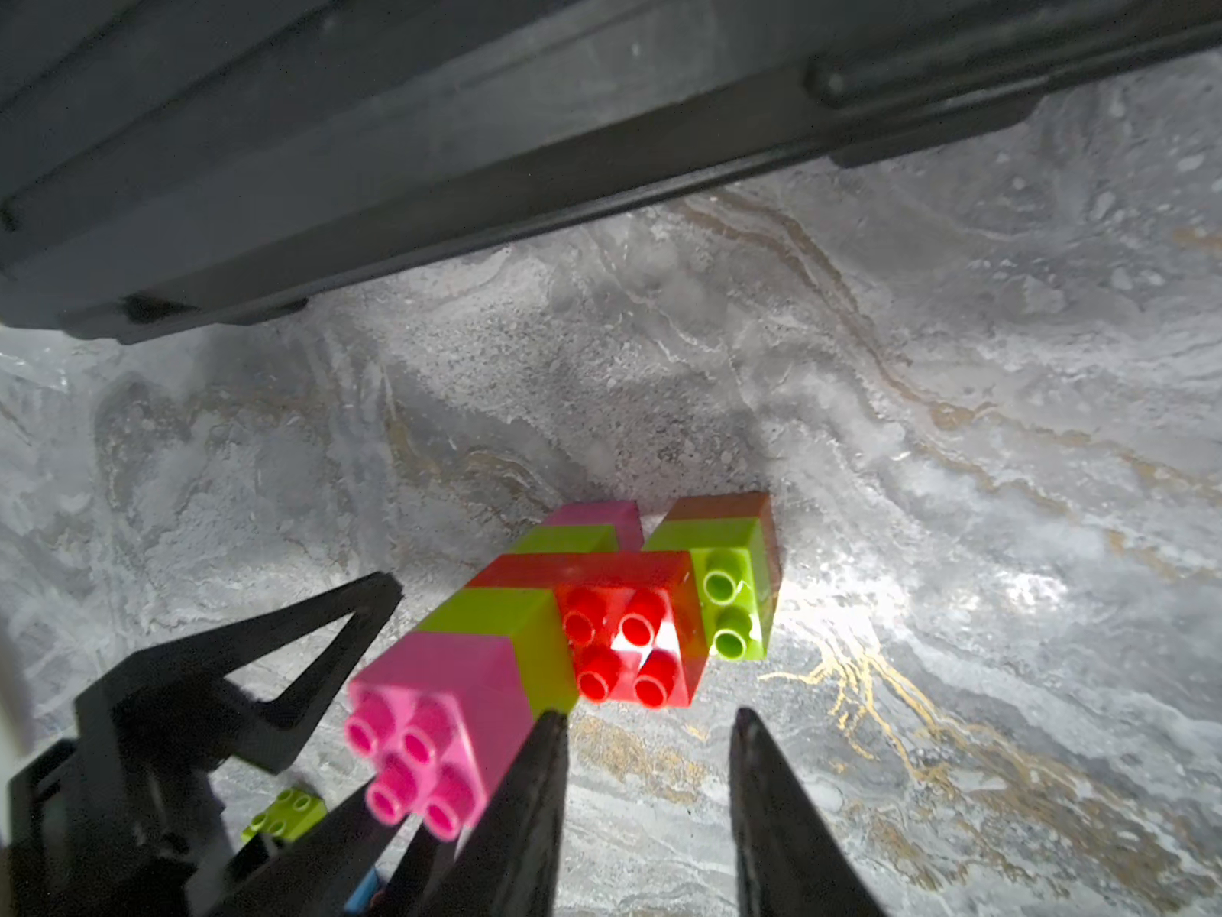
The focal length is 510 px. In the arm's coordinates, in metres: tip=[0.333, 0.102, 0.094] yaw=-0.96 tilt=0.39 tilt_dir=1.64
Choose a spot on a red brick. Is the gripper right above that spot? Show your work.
Red brick: at (628, 634)
Spot straight below the gripper: (703, 627)
Error right in the picture: about -0.016 m
Error up in the picture: about 0.000 m
Picture right, in the arm's axes = (cos(yaw), sin(yaw)) = (cos(-0.96), sin(-0.96)) = (0.574, -0.819)
Picture up, in the arm's axes = (-sin(yaw), cos(yaw)) = (0.819, 0.574)
Move = error right * picture right + error up * picture up = -0.016 * (0.574, -0.819) + 0.000 * (0.819, 0.574) = (-0.009, 0.013) m
New position = tip + move = (0.333, 0.102) + (-0.009, 0.013) = (0.324, 0.115) m
Distance to move = sqrt((-0.009)^2 + 0.013^2) = 0.016 m
Lined up (within 0.02 m)? 0.016 < 0.02, so yes
